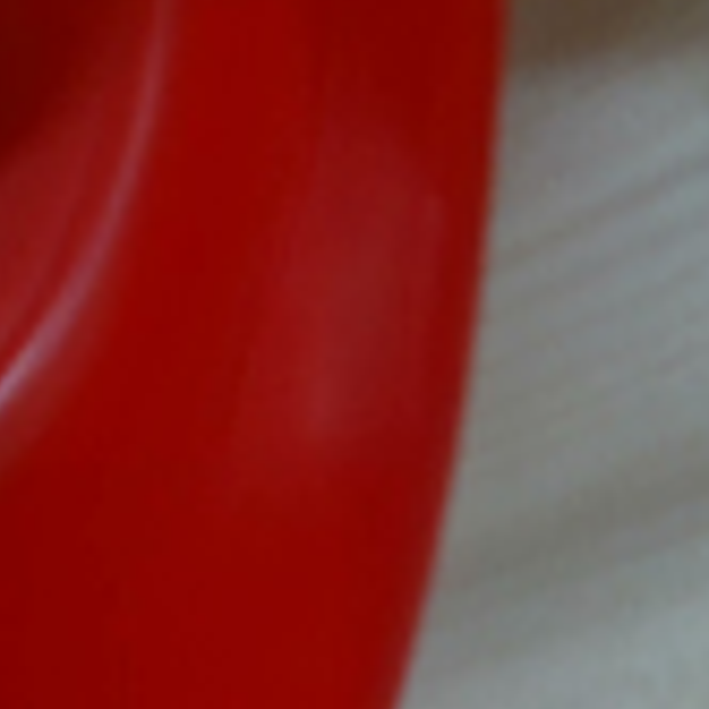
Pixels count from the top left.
the spot at pixel (46, 209) distance from viewpoint - 0.079 meters
the spot at pixel (4, 474) camera range - 0.083 meters
distance camera to the spot at pixel (516, 354) - 0.084 meters
the spot at pixel (662, 602) to the spot at pixel (619, 115) straight line - 0.036 meters
camera depth of the spot at pixel (662, 602) - 0.094 meters
depth reading for the spot at pixel (644, 21) - 0.074 meters
